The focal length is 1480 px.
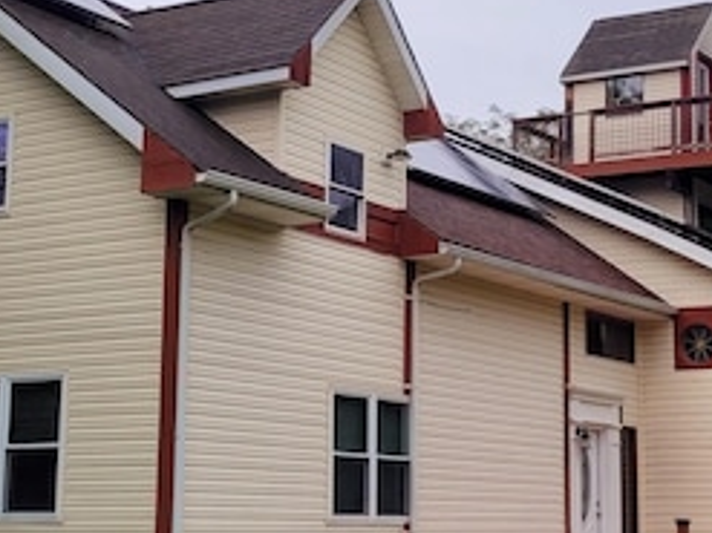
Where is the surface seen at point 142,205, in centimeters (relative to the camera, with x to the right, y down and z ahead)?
(-187, -53, 1288)

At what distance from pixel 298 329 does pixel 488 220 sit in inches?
214

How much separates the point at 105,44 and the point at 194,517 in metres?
5.25

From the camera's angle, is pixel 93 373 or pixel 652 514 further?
pixel 652 514

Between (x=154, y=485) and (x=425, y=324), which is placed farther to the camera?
(x=425, y=324)

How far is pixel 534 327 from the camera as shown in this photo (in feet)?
59.3

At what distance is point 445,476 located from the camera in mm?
16030

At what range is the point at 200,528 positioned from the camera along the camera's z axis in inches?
500

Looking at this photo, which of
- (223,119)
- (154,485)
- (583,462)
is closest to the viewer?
(154,485)

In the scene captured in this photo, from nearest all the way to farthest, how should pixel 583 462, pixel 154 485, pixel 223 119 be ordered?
pixel 154 485, pixel 223 119, pixel 583 462

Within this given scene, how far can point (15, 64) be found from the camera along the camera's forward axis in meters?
13.8

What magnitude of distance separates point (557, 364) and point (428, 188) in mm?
2714

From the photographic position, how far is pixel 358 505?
48.2 feet

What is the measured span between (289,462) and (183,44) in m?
4.74

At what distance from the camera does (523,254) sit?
1782 cm

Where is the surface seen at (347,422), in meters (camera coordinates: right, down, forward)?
(-0.09, 1.54, 14.65)

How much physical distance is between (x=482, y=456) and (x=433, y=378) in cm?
133

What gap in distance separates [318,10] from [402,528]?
17.5ft

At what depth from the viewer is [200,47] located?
15.3 meters

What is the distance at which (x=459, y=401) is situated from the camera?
1639 centimetres

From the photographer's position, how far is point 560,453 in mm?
18417

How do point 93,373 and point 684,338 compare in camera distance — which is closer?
point 93,373

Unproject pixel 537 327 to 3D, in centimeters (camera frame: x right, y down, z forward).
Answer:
(220, 74, 1817)
